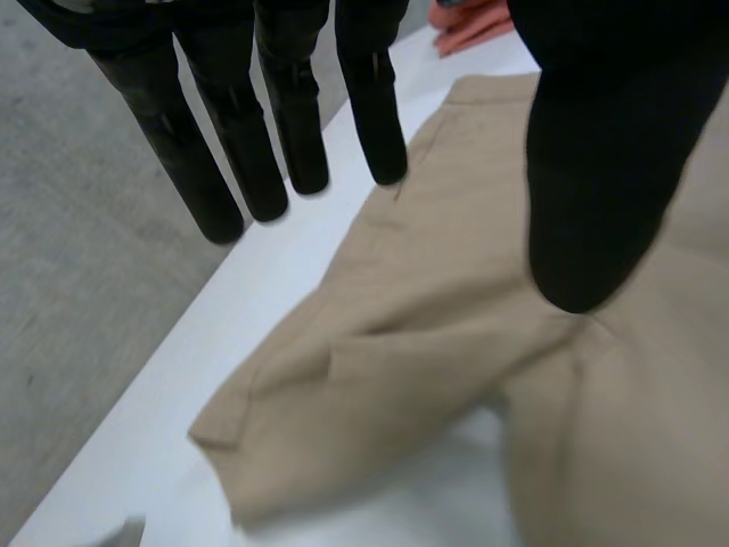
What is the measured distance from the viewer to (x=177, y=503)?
0.358 m

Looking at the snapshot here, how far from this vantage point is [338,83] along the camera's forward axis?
0.839 m

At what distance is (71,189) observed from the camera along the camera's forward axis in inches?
21.15

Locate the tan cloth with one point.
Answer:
(455, 343)

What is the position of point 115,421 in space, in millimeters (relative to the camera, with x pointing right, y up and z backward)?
(-307, -177, -545)

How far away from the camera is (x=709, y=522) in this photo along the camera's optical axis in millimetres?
155

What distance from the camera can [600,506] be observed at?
17.5cm

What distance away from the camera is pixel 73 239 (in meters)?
0.543

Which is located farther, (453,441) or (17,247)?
(17,247)

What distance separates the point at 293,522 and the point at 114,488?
0.268 meters

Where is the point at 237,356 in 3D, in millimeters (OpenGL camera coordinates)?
(-131, -81, -458)

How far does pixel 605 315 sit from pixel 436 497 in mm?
126

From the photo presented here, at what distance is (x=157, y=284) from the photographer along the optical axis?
0.617 meters

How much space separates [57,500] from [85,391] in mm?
125

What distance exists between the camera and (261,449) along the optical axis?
0.327 m

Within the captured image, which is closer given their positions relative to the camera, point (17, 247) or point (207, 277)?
point (17, 247)

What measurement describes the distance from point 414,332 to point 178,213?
0.461 m

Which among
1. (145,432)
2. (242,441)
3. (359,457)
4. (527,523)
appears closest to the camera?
(527,523)
